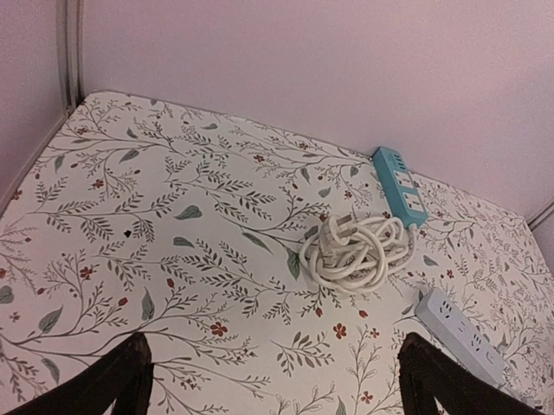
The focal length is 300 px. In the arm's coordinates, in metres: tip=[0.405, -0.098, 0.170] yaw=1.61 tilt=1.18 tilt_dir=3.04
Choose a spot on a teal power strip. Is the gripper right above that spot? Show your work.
Teal power strip: at (401, 190)
Spot straight below the gripper: (210, 389)
Gap right in the image ≈ 0.256 m
Gap up in the image ≈ 0.284 m
Image right, in the arm's axes = (cos(yaw), sin(yaw)) = (cos(1.61), sin(1.61)) = (-0.039, 0.999)
Image up, in the arm's axes = (-sin(yaw), cos(yaw)) = (-0.999, -0.039)
Move = gap right × image right + gap up × image up = 0.256 × (-0.039, 0.999) + 0.284 × (-0.999, -0.039) = (-0.294, 0.245) m
New position = tip + move = (0.405, -0.098) + (-0.294, 0.245) = (0.111, 0.147) m
Distance to move = √((-0.294)² + 0.245²) = 0.383 m
Lined up (within 0.02 m)? 0.383 ≥ 0.02, so no
